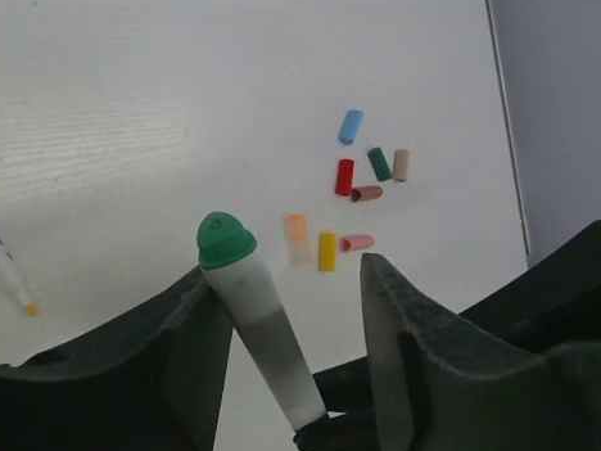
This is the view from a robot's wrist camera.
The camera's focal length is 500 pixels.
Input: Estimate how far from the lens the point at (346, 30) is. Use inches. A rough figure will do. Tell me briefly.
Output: The camera depth at the point at (346, 30) is 17in.
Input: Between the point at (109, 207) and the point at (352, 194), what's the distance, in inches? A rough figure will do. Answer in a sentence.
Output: The straight-line distance between the point at (109, 207) and the point at (352, 194) is 8in.
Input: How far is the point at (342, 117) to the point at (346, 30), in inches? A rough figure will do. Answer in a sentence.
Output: distance from the point at (342, 117) to the point at (346, 30) is roughly 3in
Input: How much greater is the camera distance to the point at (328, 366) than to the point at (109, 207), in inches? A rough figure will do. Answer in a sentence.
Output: From the viewpoint, the point at (328, 366) is farther than the point at (109, 207) by approximately 4in.
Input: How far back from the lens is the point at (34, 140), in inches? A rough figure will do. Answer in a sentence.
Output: The point at (34, 140) has a depth from the camera of 11in.
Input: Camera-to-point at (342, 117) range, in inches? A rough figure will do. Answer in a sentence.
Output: The image puts the point at (342, 117) at a depth of 17in.
